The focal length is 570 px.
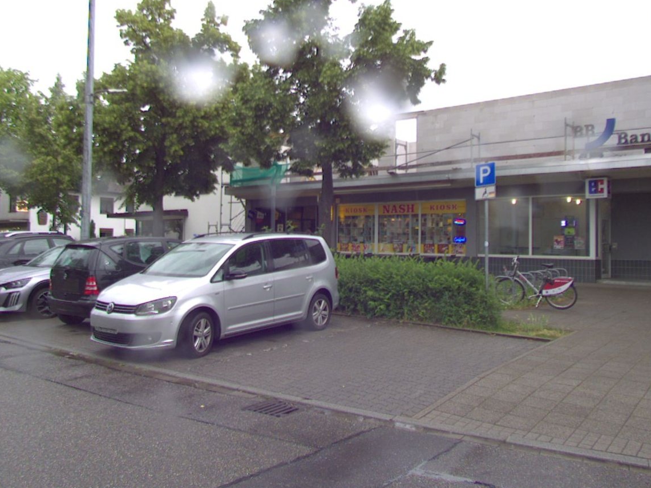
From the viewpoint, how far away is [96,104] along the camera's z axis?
19476 millimetres

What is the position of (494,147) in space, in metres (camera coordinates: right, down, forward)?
(5.98, -3.34, 20.39)

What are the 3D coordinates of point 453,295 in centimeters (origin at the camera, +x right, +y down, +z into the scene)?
(227, 88, 1026)

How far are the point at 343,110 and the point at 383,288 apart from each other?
7.21 meters

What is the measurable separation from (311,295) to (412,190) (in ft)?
42.0

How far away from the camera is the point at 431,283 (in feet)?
34.3

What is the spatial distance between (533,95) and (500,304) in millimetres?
11825

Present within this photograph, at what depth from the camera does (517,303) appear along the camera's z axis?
12.7 metres

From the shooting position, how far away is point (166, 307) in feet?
24.0

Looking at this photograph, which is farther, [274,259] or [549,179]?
[549,179]

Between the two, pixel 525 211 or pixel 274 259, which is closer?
pixel 274 259

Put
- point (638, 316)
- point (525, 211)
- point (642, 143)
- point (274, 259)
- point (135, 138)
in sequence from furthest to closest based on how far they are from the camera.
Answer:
1. point (525, 211)
2. point (135, 138)
3. point (642, 143)
4. point (638, 316)
5. point (274, 259)

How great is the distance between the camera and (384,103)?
52.8ft

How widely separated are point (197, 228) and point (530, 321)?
2821cm

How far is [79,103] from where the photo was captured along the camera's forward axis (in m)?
22.4

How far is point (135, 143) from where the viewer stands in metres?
20.3

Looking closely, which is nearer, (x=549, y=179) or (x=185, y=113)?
(x=549, y=179)

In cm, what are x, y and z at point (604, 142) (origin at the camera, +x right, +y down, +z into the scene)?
(824, -295, 1714)

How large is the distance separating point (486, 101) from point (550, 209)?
5471mm

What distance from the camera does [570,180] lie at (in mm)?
18814

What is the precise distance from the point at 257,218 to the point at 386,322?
1784cm

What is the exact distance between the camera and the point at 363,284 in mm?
11178

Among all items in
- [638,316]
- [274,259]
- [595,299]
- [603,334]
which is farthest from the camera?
[595,299]
